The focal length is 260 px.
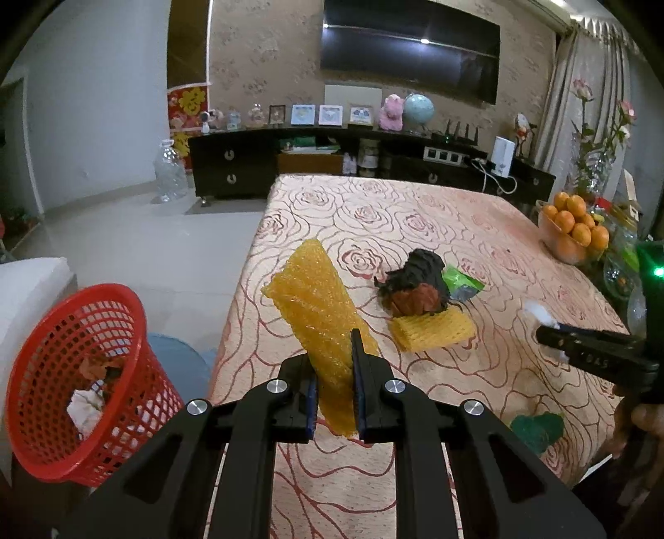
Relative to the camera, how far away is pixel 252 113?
114.7 centimetres

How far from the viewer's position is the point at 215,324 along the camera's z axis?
73.2 centimetres

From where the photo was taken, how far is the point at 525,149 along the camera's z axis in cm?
135.6

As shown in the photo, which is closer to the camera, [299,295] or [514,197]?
[299,295]

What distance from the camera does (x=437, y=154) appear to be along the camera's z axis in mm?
1213

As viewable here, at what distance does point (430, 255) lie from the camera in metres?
0.25

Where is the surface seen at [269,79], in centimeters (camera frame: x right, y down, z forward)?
(-40.9, -129.1, 128.3)

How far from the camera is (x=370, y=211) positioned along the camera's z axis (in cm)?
46.4

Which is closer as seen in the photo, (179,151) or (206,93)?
(206,93)

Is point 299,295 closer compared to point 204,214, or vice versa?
point 299,295

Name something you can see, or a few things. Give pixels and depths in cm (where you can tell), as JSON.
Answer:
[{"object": "red mesh basket", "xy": [74, 373]}, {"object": "counter", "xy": [435, 215], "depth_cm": 47.4}]

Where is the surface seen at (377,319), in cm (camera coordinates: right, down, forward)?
(4.6, 4.4, 25.9)

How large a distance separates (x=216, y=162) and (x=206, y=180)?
12.9 cm

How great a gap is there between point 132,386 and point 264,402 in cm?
11.2

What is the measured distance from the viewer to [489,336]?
0.24 meters

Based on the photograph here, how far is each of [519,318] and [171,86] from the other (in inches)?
84.96

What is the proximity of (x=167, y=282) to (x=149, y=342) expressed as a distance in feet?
2.13

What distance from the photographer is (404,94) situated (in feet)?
4.48
